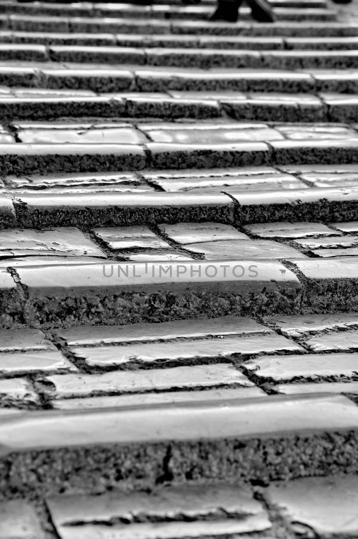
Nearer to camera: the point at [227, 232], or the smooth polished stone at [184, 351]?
smooth polished stone at [184, 351]
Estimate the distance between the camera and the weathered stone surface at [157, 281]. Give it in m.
2.38
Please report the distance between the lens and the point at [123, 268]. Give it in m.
2.40
